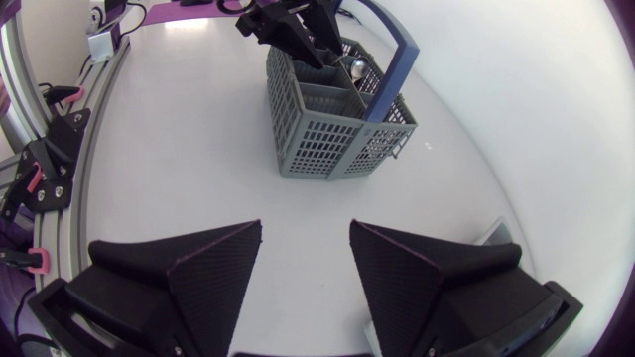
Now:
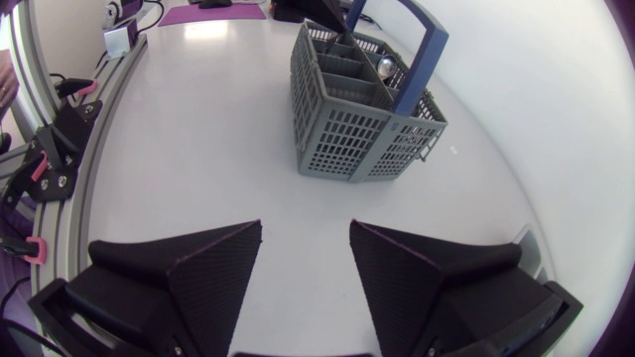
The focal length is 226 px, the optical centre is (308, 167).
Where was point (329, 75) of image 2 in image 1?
[305, 85]
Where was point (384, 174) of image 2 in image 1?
[359, 171]
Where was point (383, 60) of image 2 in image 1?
[356, 62]
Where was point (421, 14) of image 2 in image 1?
[394, 29]
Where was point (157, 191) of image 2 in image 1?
[149, 196]
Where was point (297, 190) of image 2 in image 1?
[278, 189]
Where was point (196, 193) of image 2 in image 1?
[186, 196]
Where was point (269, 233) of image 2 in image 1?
hidden
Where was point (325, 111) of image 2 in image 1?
[304, 122]
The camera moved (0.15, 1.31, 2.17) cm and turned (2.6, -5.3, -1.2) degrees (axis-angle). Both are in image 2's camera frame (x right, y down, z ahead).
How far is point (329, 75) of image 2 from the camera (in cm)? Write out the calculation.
Match in image 1: (305, 85)
Lens distortion: small
With the camera's turn undone = (305, 85) rotated by (-2.6, 5.3, 1.2) degrees = (327, 96)
Disparity in y = 96 - 75 = 21 px
Pixels from centre = 96 - 167 = -71 px
Depth = (focal length × move down - pixels from centre × move ahead) / disparity = (226 × 1.31 - (-71) × 2.17) / 21 = (296.06 - (-154.07)) / 21 = 450.13 / 21 = 21.4 cm
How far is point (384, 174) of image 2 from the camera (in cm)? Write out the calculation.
Match in image 1: (359, 171)
Lens distortion: small
With the camera's turn undone = (359, 171) rotated by (-2.6, 5.3, 1.2) degrees = (381, 183)
Disparity in y = 183 - 174 = 9 px, too small to triangulate
Estimated depth ≈ 28.2 cm
